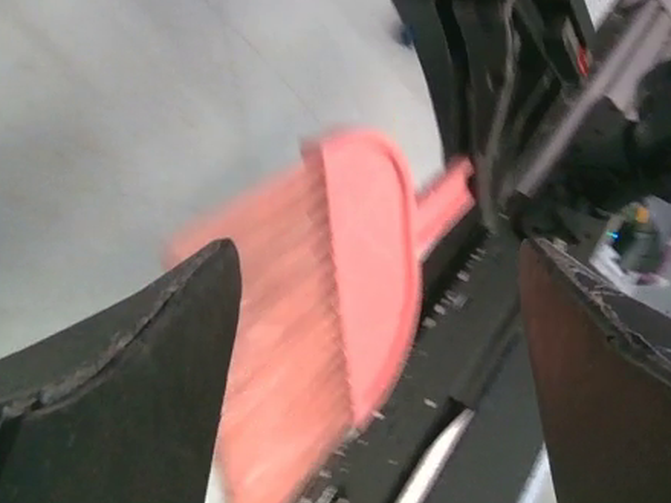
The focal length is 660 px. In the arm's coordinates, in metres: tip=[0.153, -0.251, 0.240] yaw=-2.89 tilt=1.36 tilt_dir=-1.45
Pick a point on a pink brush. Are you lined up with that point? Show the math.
Pink brush: pixel (333, 231)
Spot straight below the gripper: (274, 312)
Offset right in the picture ≈ 0.018 m
Offset up in the picture ≈ 0.027 m
Picture right, in the arm's axes = (cos(yaw), sin(yaw)) = (cos(-2.89), sin(-2.89)) = (-0.969, -0.249)
Picture up, in the arm's axes = (-sin(yaw), cos(yaw)) = (0.249, -0.969)
Move = offset right · picture right + offset up · picture up = 0.018 · (-0.969, -0.249) + 0.027 · (0.249, -0.969) = (-0.011, -0.031) m
Goal = tip + move = (0.153, -0.251) + (-0.011, -0.031) = (0.142, -0.282) m
Length of the move = √((-0.011)² + (-0.031)²) = 0.033 m
Lined up (within 0.02 m)? 0.033 ≥ 0.02, so no
